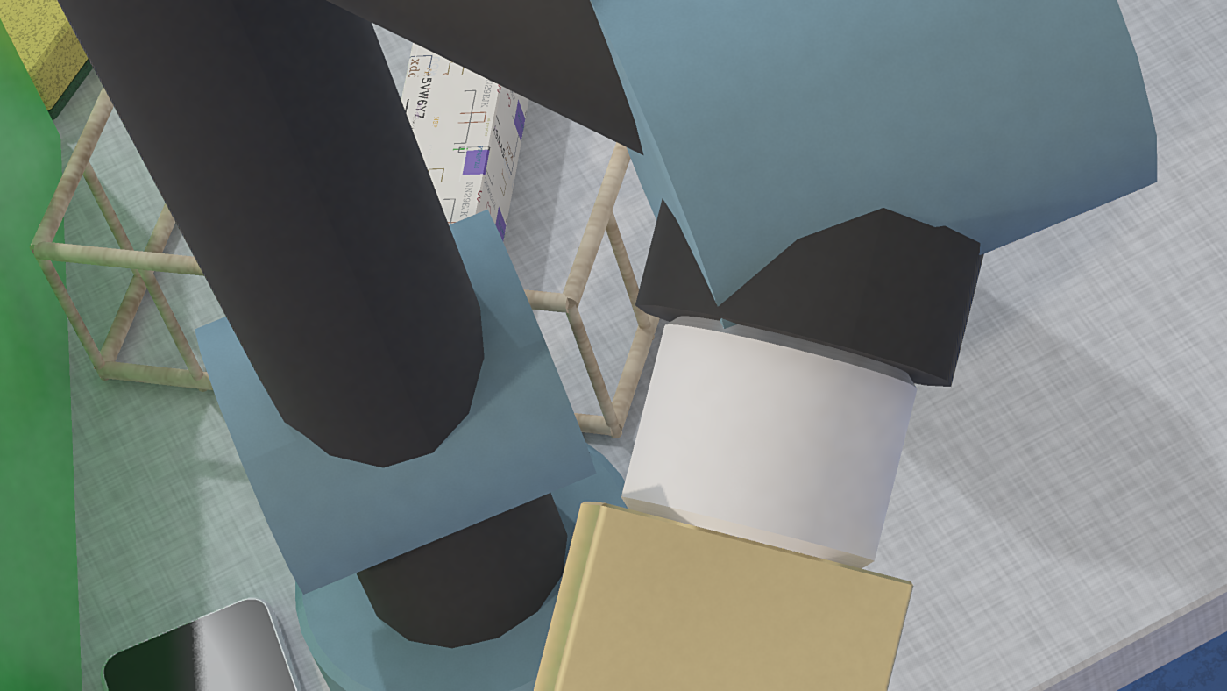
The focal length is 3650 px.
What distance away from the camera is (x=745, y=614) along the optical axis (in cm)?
90.1

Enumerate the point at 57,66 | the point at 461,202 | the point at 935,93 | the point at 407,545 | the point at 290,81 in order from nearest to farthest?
the point at 935,93, the point at 290,81, the point at 407,545, the point at 461,202, the point at 57,66

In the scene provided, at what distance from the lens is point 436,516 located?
133.1 cm

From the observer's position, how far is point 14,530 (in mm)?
1440

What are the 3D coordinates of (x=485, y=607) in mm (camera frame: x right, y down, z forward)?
(-49, 100, 1399)

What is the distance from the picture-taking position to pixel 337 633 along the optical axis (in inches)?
56.42

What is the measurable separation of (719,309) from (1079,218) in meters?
0.652

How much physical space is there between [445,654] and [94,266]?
30.9 cm

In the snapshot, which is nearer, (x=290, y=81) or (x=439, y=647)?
(x=290, y=81)

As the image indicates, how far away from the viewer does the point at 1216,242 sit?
150.1 cm

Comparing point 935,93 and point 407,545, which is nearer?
point 935,93

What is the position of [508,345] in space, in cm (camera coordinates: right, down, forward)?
(-3.8, 0.0, 130.9)

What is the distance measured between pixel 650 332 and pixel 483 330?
225 mm

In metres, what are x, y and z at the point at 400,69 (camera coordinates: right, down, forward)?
(-0.097, -0.125, 1.659)

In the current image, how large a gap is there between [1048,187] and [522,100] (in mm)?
734

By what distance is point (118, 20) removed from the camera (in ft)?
3.348

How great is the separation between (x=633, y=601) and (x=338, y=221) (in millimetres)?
283

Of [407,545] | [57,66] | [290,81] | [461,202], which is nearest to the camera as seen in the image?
[290,81]

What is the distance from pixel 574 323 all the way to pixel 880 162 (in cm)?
56.7

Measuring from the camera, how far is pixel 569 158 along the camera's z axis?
160.5 centimetres

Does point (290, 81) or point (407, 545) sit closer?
point (290, 81)

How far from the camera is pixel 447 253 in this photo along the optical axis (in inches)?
48.81

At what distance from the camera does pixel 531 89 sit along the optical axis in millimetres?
929
